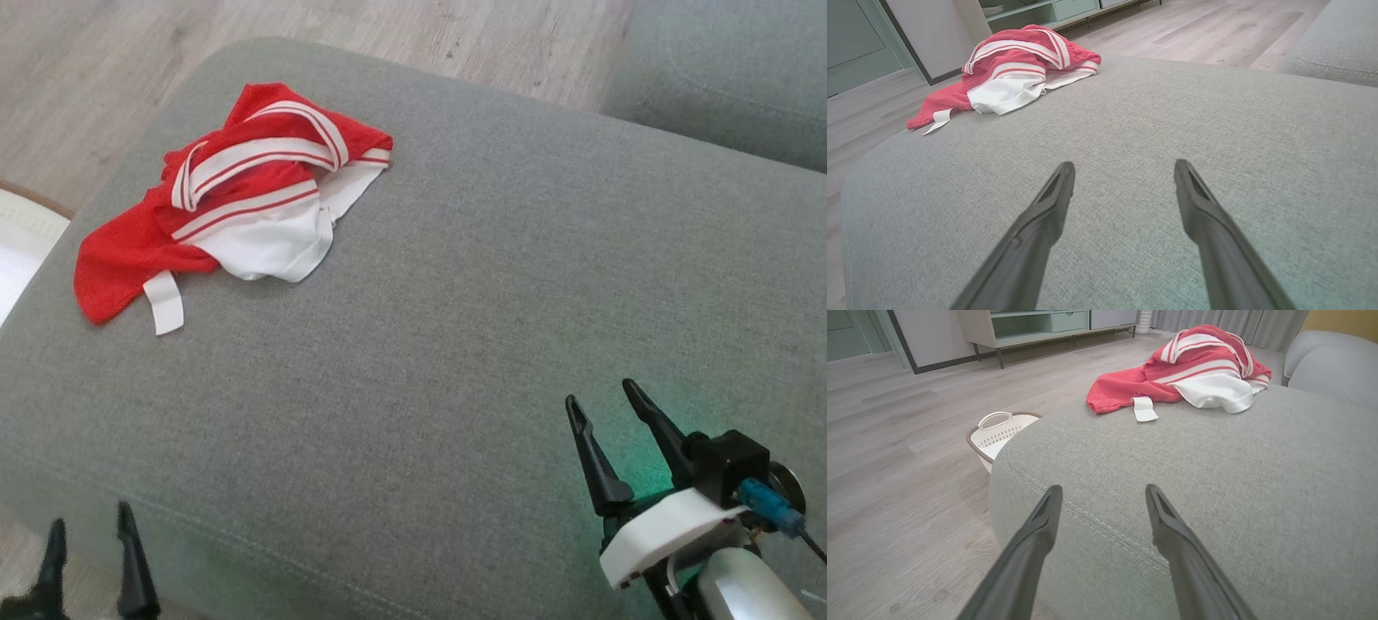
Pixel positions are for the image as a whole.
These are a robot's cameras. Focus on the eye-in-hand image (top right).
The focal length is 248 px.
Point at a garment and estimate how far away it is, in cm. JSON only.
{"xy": [1014, 73], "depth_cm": 34.5}
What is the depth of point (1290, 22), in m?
1.610
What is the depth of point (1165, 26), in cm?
199.2
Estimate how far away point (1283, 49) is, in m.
1.277
